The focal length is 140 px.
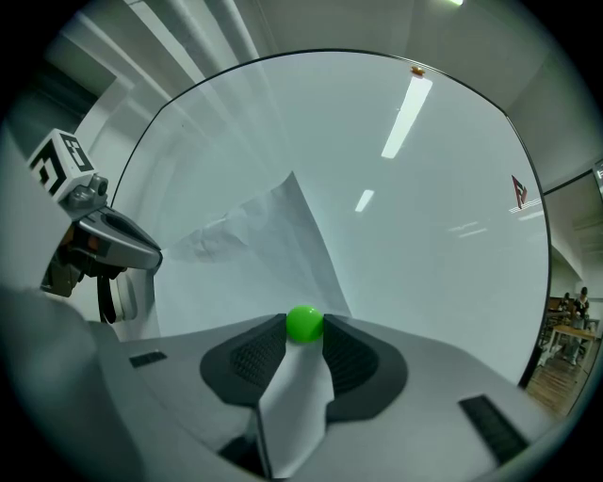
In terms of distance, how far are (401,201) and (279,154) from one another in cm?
12.5

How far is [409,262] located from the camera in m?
0.097

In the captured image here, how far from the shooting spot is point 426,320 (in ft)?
0.284

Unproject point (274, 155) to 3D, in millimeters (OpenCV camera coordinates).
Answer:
(-29, -89, 132)

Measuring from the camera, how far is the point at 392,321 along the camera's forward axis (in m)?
0.093

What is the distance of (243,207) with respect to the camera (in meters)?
0.129

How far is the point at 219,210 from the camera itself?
0.134 metres

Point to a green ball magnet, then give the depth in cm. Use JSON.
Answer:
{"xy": [304, 324], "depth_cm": 10.7}

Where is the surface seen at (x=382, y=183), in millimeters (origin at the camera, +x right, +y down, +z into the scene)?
(69, -51, 110)

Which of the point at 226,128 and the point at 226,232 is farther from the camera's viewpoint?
the point at 226,128

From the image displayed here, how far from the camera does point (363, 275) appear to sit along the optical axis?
0.102 m

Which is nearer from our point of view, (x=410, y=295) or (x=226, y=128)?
(x=410, y=295)

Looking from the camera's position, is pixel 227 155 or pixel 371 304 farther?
pixel 227 155

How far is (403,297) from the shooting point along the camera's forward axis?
0.308 ft

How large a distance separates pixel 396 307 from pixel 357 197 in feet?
0.311

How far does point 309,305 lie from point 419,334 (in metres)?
0.098

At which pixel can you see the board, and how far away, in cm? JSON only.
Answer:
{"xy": [425, 235], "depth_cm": 9.7}

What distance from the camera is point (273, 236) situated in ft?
0.391

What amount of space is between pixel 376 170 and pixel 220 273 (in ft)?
0.572
